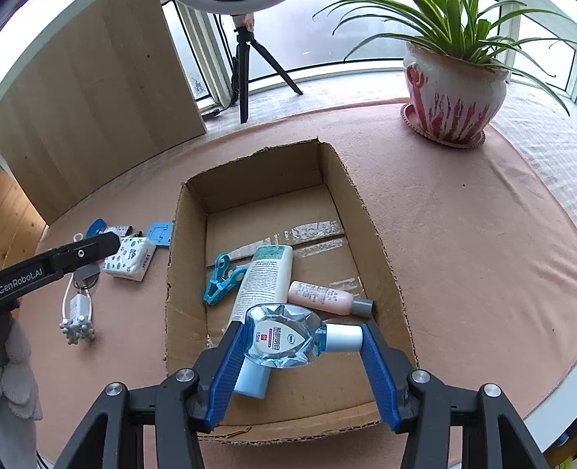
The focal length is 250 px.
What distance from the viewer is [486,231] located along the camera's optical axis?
21.3cm

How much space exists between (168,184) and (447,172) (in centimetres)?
41.4

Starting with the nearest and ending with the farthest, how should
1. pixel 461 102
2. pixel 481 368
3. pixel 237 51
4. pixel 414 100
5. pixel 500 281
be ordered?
1. pixel 481 368
2. pixel 500 281
3. pixel 461 102
4. pixel 414 100
5. pixel 237 51

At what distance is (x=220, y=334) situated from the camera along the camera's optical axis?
209 millimetres

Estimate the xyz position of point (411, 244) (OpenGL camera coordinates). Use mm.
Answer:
(120, -8, -227)

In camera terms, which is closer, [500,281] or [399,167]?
[500,281]

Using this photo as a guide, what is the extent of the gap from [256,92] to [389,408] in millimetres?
611

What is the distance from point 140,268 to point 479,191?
1.396 feet

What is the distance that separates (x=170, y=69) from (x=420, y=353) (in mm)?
541

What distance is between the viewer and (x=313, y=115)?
40.2 centimetres

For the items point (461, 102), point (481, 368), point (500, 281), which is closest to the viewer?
point (481, 368)

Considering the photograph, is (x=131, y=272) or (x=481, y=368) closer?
(x=481, y=368)

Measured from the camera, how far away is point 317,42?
1.562 ft

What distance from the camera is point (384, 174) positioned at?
0.946 ft

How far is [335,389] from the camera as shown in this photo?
161 mm

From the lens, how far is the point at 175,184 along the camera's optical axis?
0.370 meters

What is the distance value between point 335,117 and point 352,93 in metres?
0.116

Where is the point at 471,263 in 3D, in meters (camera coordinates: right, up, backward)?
(0.178, -0.025, -0.198)

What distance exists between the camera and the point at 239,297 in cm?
20.2

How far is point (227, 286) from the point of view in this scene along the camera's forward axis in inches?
8.84

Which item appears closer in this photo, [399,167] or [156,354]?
[156,354]

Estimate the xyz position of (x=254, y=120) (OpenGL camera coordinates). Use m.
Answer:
(-0.066, 0.216, -0.438)

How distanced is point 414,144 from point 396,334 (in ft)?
0.917
